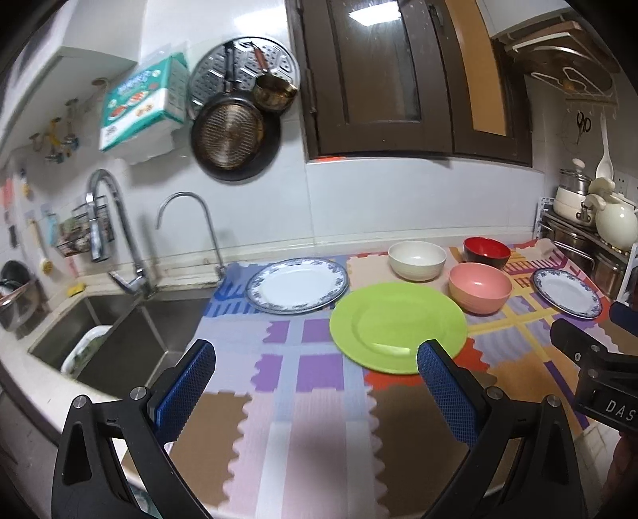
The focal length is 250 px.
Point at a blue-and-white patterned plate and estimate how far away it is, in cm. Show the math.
Pixel: (300, 285)
Opposite edges: (246, 294), (347, 277)
Apparent span = sqrt((347 - 246)**2 + (294 - 277)**2) = 102 px
True span ~ 21.3 cm
Distance from the camera = focal length * true span / apparent span = 250 * 21.3 / 102 = 52.2 cm
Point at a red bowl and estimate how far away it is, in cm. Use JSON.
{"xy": [481, 247], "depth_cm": 49.4}
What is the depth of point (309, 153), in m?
0.569
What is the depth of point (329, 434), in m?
0.224
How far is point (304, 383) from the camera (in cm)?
29.5
